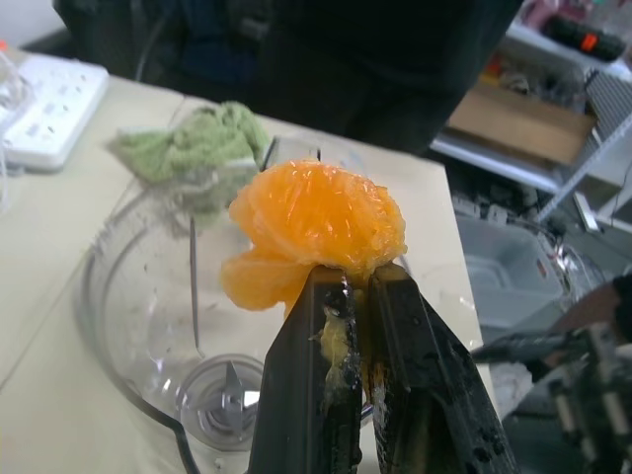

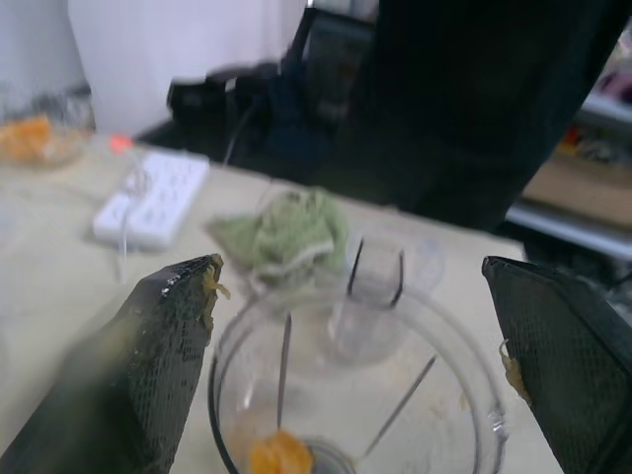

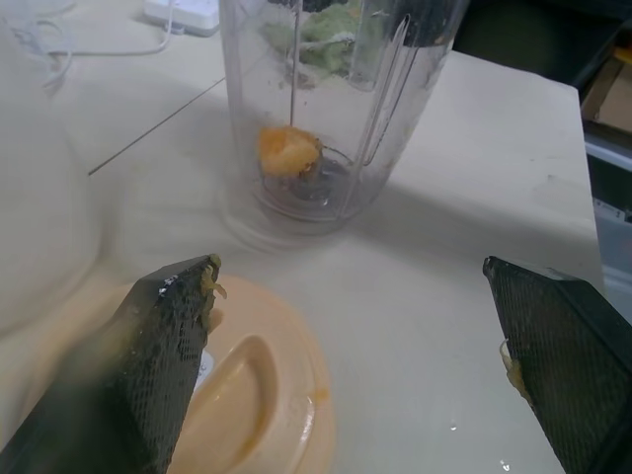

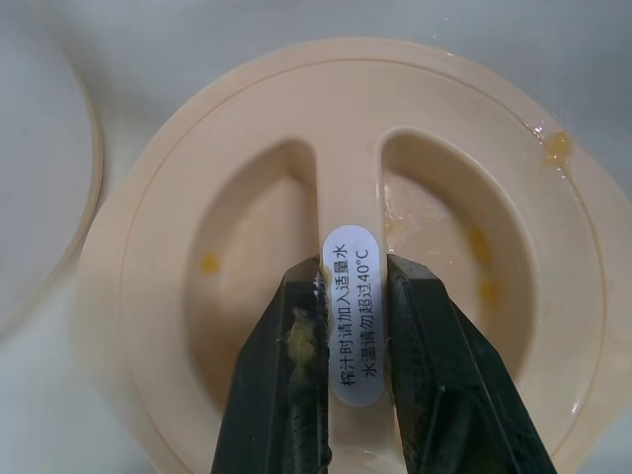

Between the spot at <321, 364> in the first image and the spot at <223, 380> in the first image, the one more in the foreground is the spot at <321, 364> in the first image.
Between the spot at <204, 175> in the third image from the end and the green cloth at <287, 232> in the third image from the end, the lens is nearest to the green cloth at <287, 232> in the third image from the end.
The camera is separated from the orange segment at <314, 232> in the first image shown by 89 mm.
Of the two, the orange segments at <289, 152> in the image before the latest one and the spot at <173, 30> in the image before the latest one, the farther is the spot at <173, 30> in the image before the latest one.
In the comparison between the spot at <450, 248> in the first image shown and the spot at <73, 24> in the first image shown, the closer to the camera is the spot at <450, 248> in the first image shown.
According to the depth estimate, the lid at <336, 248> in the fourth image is 90 mm from the camera.
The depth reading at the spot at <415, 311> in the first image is 71 mm.
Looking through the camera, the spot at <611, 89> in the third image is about 1105 mm away.
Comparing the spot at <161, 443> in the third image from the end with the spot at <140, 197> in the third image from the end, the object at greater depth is the spot at <140, 197> in the third image from the end.
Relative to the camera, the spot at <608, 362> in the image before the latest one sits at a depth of 59 mm.
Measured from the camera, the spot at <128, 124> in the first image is 455 mm away.
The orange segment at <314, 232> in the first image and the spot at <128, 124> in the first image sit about 448 mm from each other.
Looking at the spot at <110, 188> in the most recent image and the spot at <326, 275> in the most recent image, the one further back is the spot at <110, 188> in the most recent image.
